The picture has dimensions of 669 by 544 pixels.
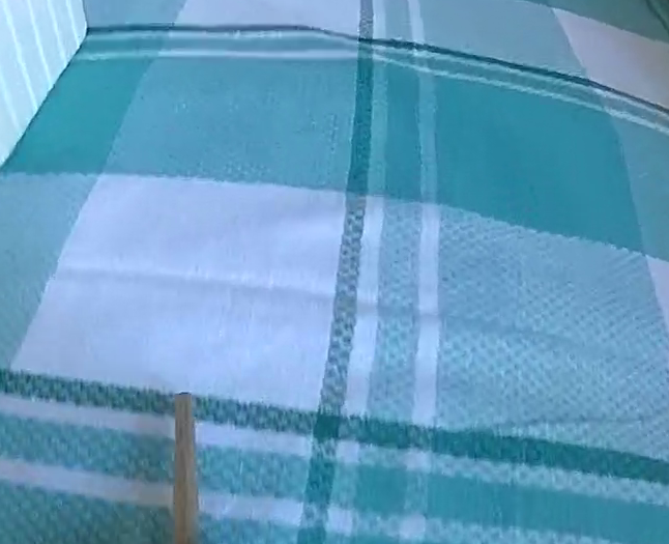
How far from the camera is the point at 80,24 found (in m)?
0.231

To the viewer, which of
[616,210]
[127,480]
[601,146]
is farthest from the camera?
[601,146]

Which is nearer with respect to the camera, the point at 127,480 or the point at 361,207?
the point at 127,480

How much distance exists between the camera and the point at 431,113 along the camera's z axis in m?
0.221

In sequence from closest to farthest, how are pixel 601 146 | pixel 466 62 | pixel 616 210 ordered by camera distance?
pixel 616 210 < pixel 601 146 < pixel 466 62

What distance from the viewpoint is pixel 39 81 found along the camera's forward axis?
202mm

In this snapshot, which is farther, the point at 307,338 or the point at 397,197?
the point at 397,197

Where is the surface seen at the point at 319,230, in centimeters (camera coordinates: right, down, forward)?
(-0.4, -1.2, 17.9)

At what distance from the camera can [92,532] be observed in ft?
0.389

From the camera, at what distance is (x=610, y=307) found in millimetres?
175

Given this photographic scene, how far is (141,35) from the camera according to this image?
0.242 meters

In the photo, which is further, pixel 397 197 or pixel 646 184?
pixel 646 184

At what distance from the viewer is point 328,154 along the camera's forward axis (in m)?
0.200

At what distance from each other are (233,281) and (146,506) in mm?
63

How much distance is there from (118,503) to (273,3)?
0.727 feet

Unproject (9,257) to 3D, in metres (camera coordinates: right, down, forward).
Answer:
(-0.090, -0.007, 0.163)

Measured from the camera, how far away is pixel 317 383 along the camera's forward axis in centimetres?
14.8

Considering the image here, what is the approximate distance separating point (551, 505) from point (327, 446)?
0.055 meters

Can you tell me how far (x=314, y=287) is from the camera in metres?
0.166

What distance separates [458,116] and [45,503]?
181 millimetres

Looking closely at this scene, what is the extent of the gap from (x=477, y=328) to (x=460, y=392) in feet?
0.066

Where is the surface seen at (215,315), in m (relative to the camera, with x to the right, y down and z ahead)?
(-0.030, 0.011, 0.157)

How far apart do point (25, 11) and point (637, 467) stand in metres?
0.225
